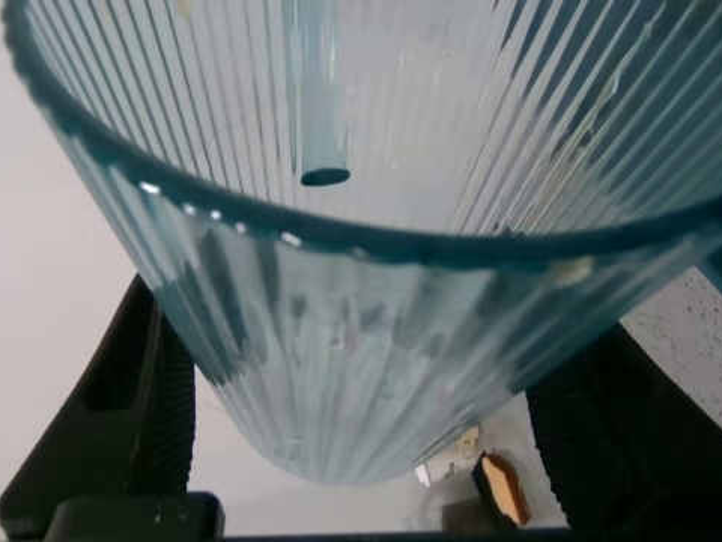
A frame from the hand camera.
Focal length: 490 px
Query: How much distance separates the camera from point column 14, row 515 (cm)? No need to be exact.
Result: 6cm
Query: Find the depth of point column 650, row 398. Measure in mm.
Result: 81mm
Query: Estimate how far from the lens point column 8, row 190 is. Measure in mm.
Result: 448mm
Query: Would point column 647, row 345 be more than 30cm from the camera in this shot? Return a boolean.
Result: true
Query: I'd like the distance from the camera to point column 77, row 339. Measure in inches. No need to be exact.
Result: 23in
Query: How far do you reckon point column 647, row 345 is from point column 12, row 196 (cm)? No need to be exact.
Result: 57cm
